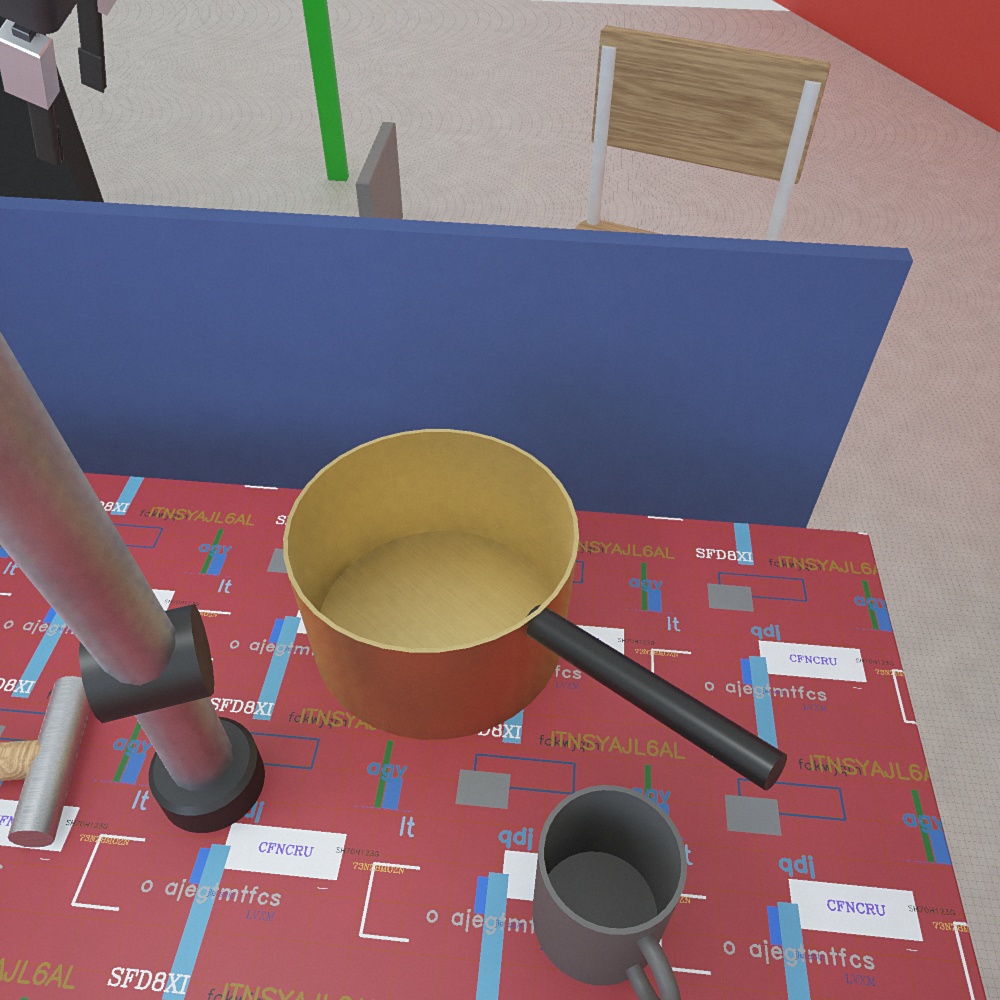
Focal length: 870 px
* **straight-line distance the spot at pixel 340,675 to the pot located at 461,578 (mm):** 150
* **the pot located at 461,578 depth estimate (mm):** 703
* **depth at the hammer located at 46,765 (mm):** 567
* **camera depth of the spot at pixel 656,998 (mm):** 473
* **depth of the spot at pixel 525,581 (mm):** 702
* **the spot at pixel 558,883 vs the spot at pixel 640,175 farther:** spot at pixel 640,175
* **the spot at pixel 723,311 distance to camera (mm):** 774
